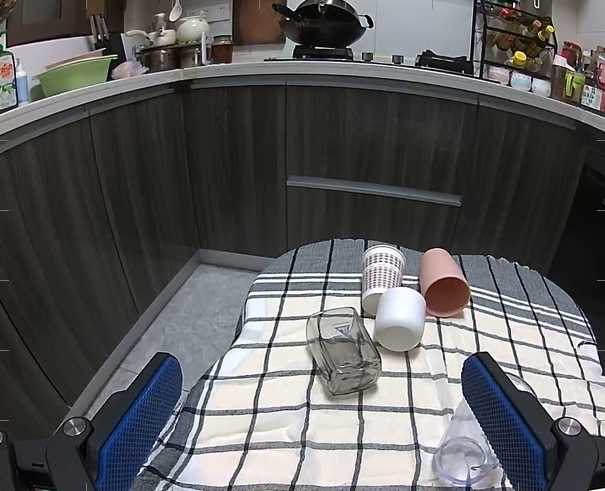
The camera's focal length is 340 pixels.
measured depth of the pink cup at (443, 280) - 19.7 in
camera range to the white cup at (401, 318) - 16.1 in
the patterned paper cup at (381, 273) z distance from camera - 19.4 in
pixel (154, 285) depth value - 44.3 in
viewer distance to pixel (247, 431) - 13.0 in
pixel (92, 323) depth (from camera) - 32.1 in
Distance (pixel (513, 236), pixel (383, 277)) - 33.8 in
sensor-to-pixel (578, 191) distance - 33.7 in
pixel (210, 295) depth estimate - 51.4 in
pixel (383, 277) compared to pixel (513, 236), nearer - pixel (383, 277)
